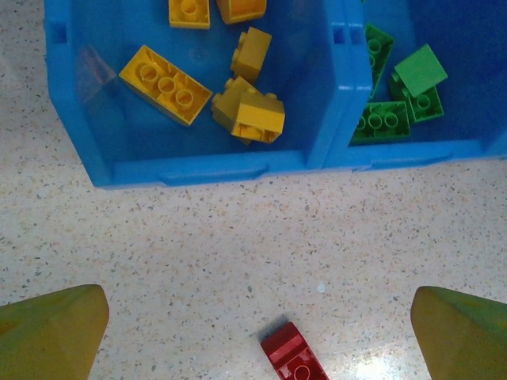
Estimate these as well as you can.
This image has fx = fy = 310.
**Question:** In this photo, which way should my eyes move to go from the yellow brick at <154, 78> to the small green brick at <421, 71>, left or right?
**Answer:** Right

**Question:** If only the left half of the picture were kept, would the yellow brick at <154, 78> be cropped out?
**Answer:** No

